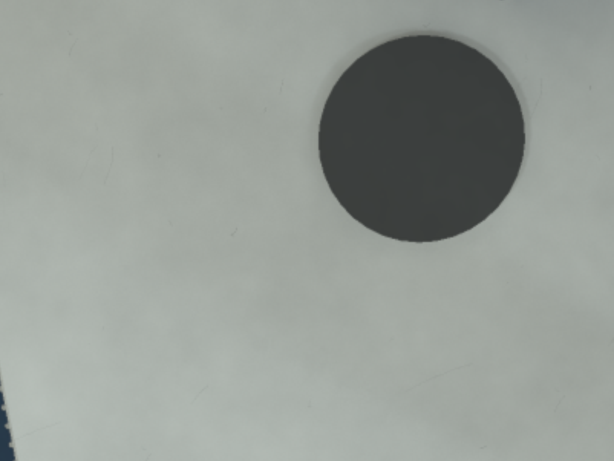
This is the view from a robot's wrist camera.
Seen from the camera, the coaster at (421, 138) lies at a depth of 16 inches.
The point at (394, 80) lies at roughly 16 inches from the camera.
distance from the point at (429, 14) to the coaster at (421, 138) is roughly 2 inches
The z-distance from the camera to the point at (112, 69) is 16 inches.
The distance separating the point at (120, 316) and the point at (438, 207) is roughly 6 inches.
The camera's distance to the point at (585, 447) comes out to 17 inches.
The distance between the lens and the point at (282, 42) is 16 inches.
